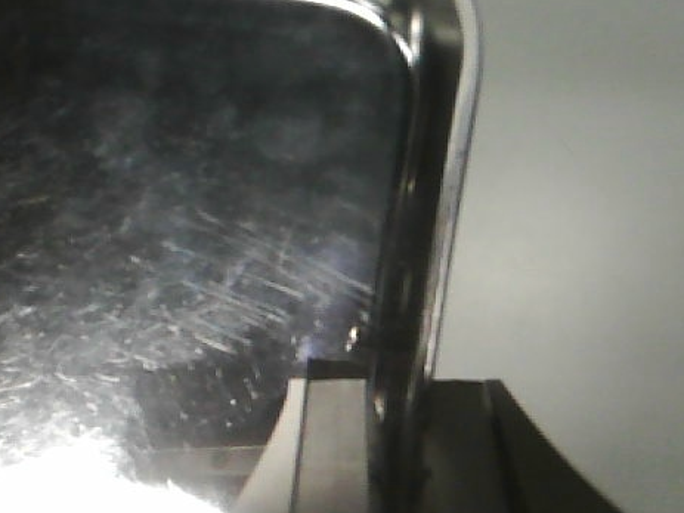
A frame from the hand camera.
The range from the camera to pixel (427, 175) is 15 cm.
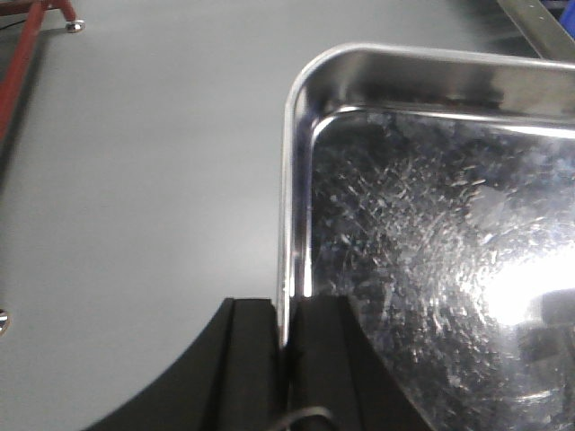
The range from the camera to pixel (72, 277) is 120 cm.
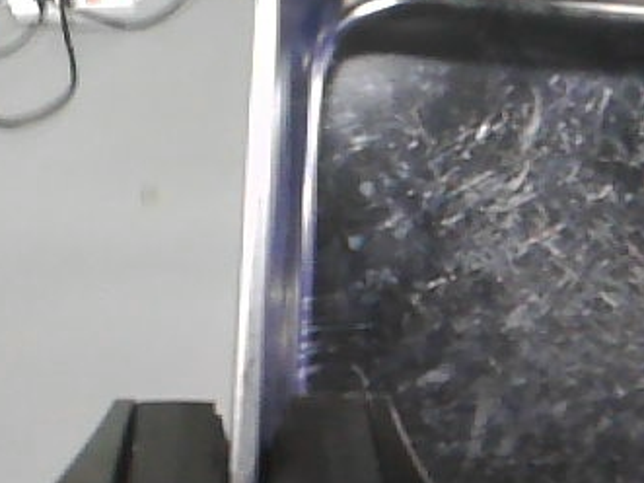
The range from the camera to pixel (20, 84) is 154 cm.
